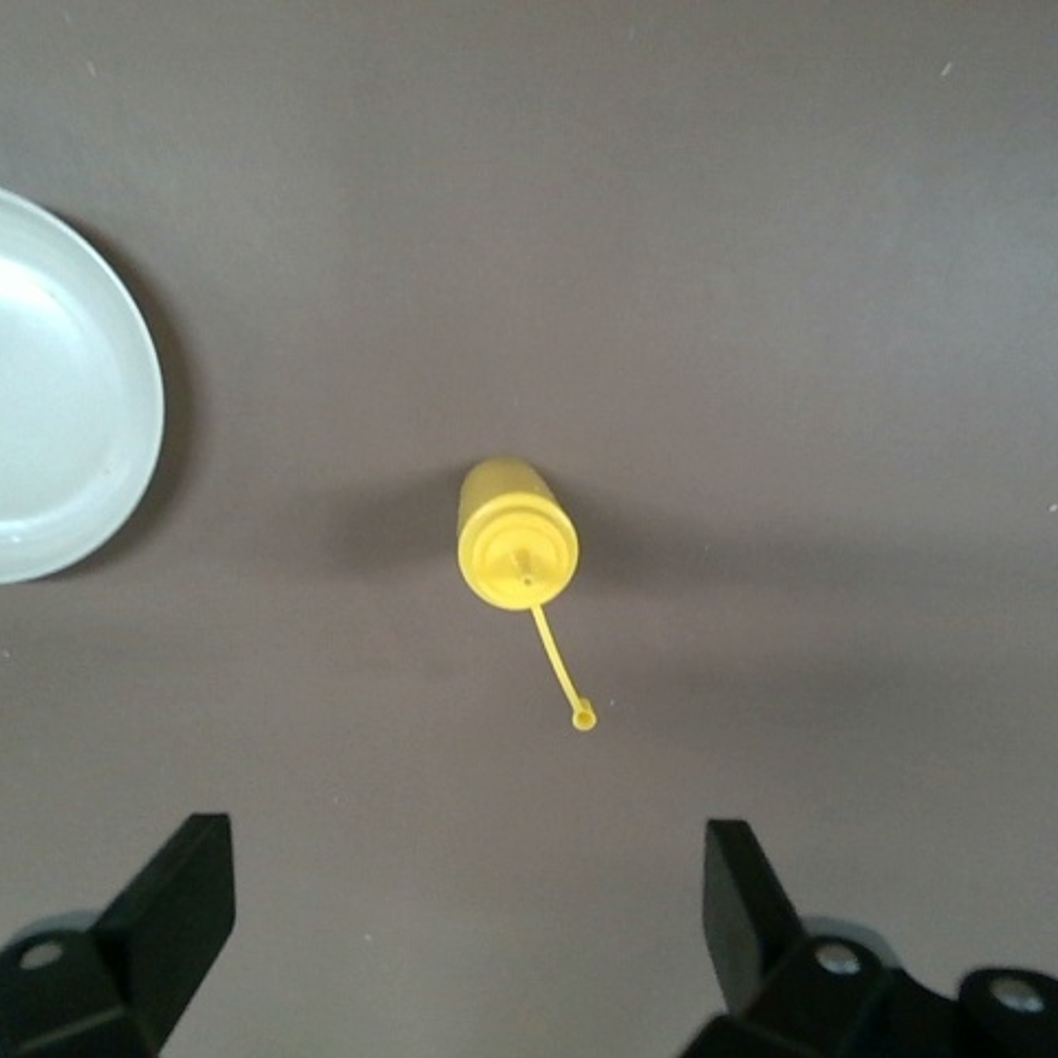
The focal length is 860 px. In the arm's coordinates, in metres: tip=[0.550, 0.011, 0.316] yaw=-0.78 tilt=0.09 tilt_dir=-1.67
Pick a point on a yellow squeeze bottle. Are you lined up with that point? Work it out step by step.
Yellow squeeze bottle: pixel (519, 549)
Going straight down, the gripper lands at: (472, 532)
Offset right in the picture: about 0.018 m
Offset up in the picture: about 0.021 m
Picture right, in the arm's axes = (cos(yaw), sin(yaw)) = (cos(-0.78), sin(-0.78)) = (0.711, -0.703)
Picture up, in the arm's axes = (-sin(yaw), cos(yaw)) = (0.703, 0.711)
Move = offset right * picture right + offset up * picture up = 0.018 * (0.711, -0.703) + 0.021 * (0.703, 0.711) = (0.028, 0.002) m
New position = tip + move = (0.550, 0.011) + (0.028, 0.002) = (0.578, 0.013) m
Distance to move = sqrt(0.028^2 + 0.002^2) = 0.028 m
Lined up (within 0.02 m)? 0.028 >= 0.02, so no
